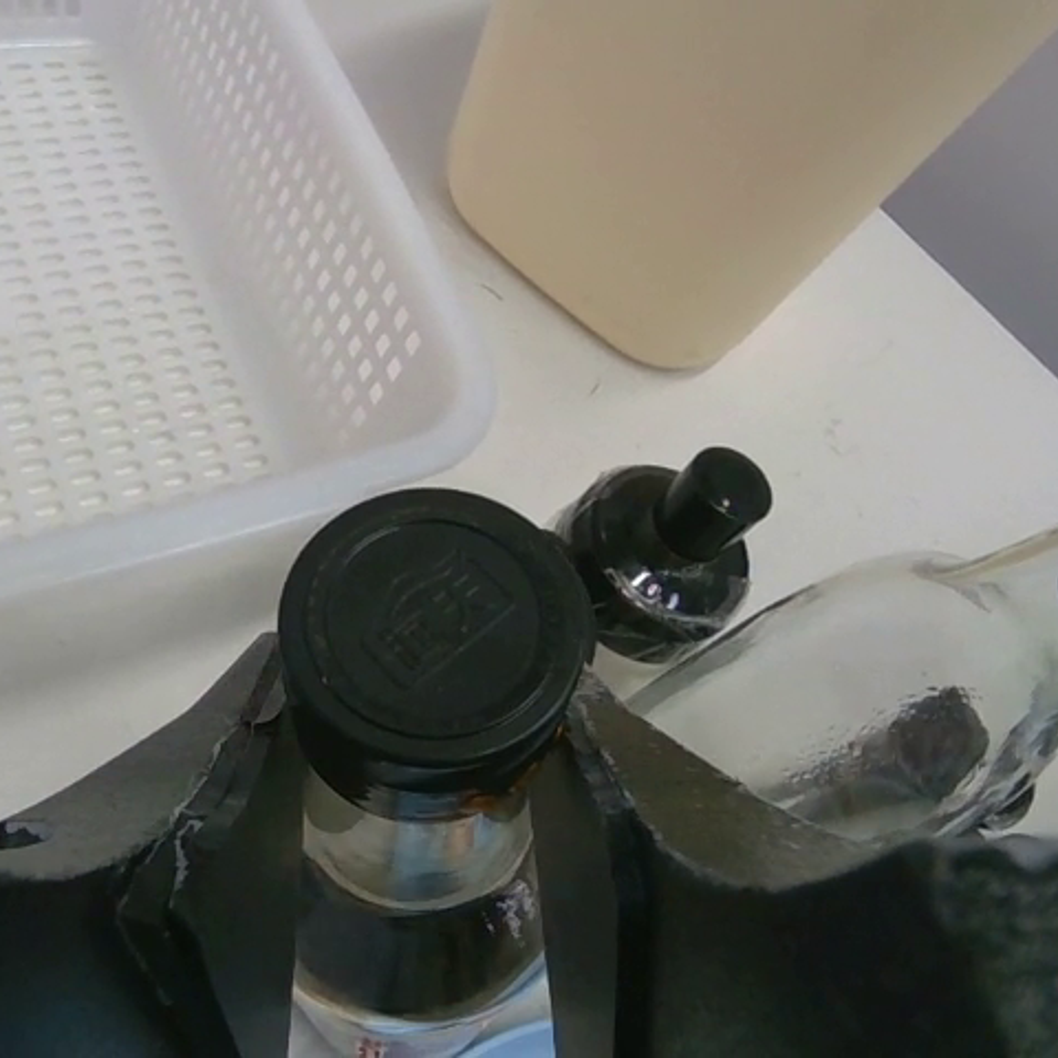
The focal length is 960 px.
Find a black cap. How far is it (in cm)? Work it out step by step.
Location: (437, 638)
Opposite edges: (437, 490), (437, 801)
Span in the image = 801 − 490 = 311 px
Real span ≈ 3.5 cm
Depth = focal length × real span ÷ span in the image = 960 × 3.5 ÷ 311 = 10.8 cm
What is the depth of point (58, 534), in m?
0.24
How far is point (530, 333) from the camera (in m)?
0.46
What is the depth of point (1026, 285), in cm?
62.6
